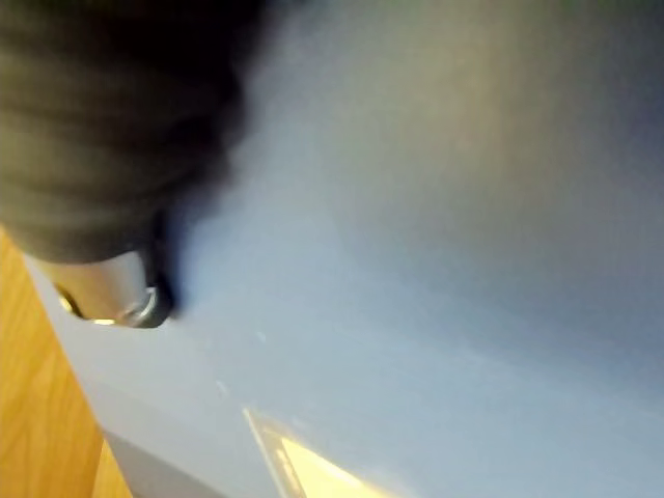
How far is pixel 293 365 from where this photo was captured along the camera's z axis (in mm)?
108

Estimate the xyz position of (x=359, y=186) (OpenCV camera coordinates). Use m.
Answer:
(0.008, -0.016, 0.068)

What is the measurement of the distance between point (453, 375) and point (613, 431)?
3.3 centimetres

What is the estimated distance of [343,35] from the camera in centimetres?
5.2

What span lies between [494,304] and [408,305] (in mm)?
17

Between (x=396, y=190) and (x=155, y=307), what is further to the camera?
(x=155, y=307)

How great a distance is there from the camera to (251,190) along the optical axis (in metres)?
0.076

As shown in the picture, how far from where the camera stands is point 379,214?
74mm

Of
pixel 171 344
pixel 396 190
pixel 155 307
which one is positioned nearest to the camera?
pixel 396 190

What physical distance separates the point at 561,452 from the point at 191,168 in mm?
111

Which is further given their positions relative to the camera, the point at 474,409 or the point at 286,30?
the point at 474,409

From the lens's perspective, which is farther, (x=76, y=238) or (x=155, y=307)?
(x=155, y=307)

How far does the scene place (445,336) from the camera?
72 millimetres

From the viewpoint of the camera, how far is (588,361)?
61 millimetres

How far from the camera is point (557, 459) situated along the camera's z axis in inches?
2.94

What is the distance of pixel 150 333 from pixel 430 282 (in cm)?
12.3

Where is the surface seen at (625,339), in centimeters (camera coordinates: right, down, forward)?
(5.6, 1.5, 5.7)

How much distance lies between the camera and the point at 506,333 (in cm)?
6.6

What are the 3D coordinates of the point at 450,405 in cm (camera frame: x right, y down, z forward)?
(3.4, 3.8, 8.2)

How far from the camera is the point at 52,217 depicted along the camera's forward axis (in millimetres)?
66

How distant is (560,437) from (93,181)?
0.115m

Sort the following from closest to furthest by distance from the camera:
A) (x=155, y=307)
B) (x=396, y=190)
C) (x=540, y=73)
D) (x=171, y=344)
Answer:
(x=540, y=73)
(x=396, y=190)
(x=155, y=307)
(x=171, y=344)

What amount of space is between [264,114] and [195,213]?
37mm
